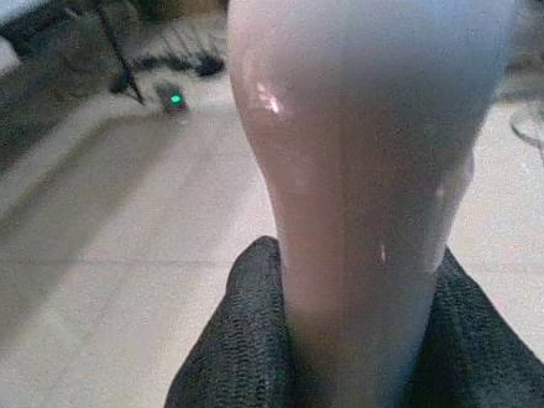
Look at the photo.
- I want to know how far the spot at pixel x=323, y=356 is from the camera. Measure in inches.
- That's 2.5 in.
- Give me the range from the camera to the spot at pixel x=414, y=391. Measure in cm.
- Roughly 7.1 cm.
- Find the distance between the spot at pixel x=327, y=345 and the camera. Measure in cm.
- Roughly 6.2 cm from the viewpoint.
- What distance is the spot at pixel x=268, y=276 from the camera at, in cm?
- Around 7.1 cm.
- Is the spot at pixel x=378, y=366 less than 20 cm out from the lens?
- yes
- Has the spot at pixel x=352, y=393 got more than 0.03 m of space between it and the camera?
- yes
